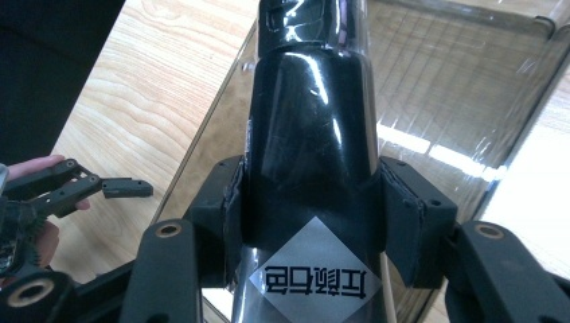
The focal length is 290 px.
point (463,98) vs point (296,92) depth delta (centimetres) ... 11.1
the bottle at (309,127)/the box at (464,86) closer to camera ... bottle
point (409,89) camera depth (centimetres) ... 21.0
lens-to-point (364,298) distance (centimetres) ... 7.5
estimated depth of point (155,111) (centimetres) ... 31.6
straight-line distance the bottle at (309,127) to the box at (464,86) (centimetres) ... 16.5
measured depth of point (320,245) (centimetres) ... 7.8
